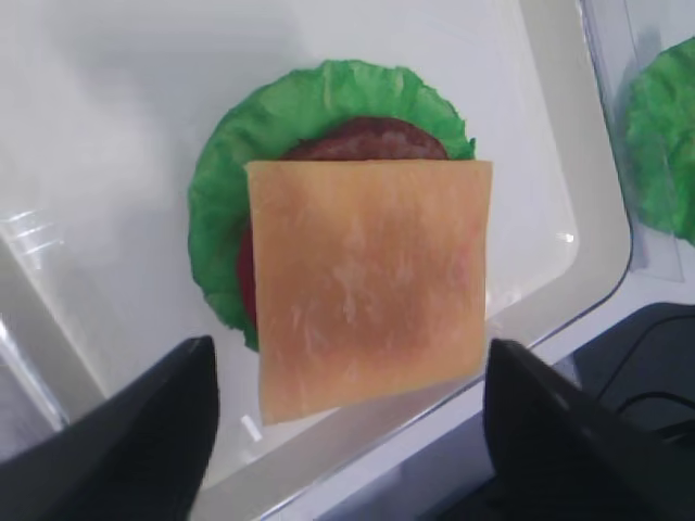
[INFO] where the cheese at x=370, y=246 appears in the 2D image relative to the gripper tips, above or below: above
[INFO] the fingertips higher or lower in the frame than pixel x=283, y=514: higher
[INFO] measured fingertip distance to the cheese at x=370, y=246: 6 cm
